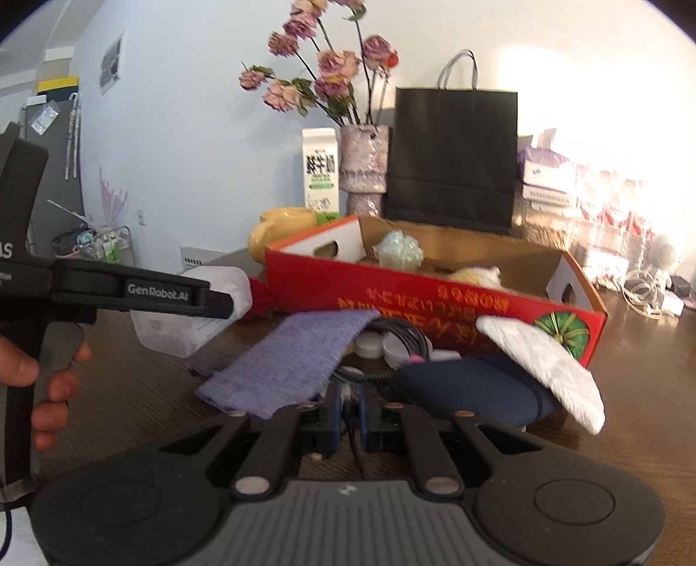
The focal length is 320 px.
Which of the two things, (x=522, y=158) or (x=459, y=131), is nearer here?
(x=522, y=158)

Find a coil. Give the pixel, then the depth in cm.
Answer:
(405,335), 25.9 cm

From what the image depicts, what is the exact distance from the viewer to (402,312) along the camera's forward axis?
283 millimetres

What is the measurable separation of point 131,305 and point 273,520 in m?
0.119

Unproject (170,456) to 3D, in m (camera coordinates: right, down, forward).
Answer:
(-0.040, 0.032, 0.060)

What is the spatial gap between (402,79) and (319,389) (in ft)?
2.362

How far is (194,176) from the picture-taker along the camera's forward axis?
3.496ft

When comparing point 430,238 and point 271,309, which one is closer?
point 271,309

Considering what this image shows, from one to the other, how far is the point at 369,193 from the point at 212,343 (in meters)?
0.491

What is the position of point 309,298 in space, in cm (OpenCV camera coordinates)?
(-4.0, -1.5, 32.5)

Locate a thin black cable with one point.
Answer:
(356,454)

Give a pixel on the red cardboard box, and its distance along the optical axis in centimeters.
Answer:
(435, 301), 26.3 centimeters

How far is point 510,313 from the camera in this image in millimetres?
237

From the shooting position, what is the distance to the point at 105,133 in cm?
133.3

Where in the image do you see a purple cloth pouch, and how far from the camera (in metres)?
[296,362], 0.235 metres

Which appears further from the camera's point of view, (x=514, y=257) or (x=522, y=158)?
(x=522, y=158)

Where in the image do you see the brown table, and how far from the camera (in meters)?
[131, 392], 0.224 meters

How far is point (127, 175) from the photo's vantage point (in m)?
1.327

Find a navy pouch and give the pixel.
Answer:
(470,388)

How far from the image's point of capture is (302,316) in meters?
0.309

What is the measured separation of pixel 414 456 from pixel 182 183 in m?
1.377

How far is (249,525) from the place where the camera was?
4.3 cm

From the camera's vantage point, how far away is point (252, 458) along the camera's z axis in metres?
0.064
